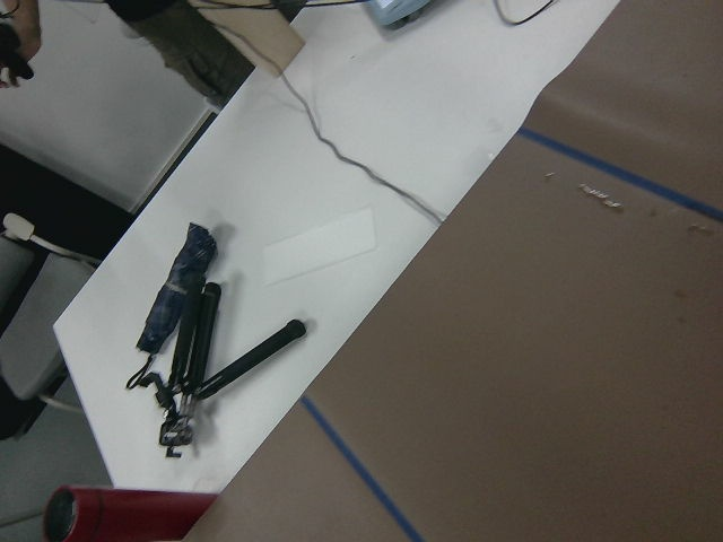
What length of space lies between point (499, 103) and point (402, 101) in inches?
5.94

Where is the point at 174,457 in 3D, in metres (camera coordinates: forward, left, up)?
(0.749, 0.268, -0.263)

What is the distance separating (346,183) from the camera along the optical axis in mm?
763

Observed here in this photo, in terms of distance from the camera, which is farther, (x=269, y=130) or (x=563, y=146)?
(x=269, y=130)

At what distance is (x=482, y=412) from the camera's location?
480 millimetres

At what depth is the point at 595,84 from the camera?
1.689 feet

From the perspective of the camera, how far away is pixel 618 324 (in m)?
0.445

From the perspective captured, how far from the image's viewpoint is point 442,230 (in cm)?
55.4

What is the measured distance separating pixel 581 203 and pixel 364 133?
0.383 meters

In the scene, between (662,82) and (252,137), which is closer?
(662,82)

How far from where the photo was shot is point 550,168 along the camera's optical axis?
51.3 cm

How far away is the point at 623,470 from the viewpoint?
1.354ft

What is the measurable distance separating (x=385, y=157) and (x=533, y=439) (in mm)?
441

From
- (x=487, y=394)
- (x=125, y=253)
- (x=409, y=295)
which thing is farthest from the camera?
(x=125, y=253)

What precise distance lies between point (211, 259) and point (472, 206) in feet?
1.500

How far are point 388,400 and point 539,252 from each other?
20.7 cm

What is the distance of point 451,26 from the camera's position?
2.503ft

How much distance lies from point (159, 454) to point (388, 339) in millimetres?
436

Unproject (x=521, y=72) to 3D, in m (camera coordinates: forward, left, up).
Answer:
(0.674, -0.204, 0.259)

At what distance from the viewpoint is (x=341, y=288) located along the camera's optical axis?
694 millimetres

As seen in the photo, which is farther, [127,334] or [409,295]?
[127,334]

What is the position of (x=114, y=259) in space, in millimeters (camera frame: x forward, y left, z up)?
(1001, 471, 28)

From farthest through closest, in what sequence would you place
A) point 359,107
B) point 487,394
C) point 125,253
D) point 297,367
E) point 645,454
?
point 125,253, point 359,107, point 297,367, point 487,394, point 645,454
